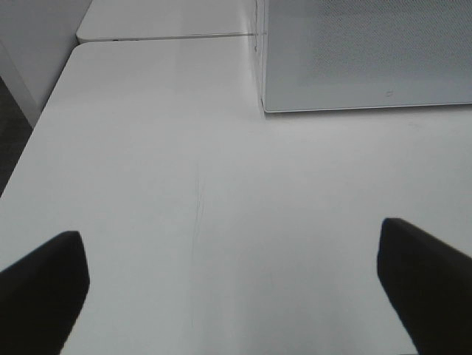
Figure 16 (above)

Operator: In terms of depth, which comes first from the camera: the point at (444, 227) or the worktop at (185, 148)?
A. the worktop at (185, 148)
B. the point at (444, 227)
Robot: B.
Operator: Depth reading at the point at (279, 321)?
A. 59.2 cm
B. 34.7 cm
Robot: B.
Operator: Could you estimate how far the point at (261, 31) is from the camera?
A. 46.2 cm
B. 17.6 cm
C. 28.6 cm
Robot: A.
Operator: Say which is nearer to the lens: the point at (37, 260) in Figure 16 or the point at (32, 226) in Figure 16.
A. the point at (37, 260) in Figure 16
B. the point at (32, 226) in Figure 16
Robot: A.
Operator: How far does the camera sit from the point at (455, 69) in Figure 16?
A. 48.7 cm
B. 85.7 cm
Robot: A.
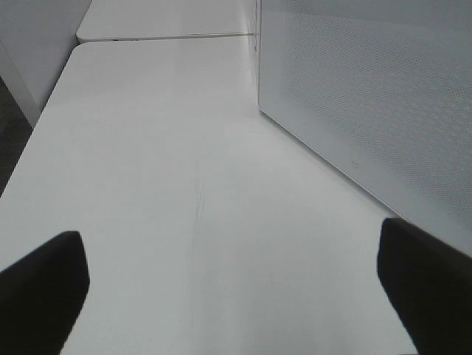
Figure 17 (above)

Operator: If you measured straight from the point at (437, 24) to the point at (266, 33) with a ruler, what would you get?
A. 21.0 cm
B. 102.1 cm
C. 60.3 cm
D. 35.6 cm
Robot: A.
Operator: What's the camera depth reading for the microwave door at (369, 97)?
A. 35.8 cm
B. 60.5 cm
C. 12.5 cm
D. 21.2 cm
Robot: A.
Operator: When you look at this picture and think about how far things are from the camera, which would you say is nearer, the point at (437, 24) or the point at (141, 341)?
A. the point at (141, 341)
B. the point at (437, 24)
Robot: B.
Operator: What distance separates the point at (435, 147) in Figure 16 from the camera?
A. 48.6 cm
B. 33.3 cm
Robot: A.
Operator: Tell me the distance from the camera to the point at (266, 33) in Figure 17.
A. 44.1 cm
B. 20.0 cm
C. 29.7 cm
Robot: A.
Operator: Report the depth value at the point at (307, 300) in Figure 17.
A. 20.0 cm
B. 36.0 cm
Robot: B.
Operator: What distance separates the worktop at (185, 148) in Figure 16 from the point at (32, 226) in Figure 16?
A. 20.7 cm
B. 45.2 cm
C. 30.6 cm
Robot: A.
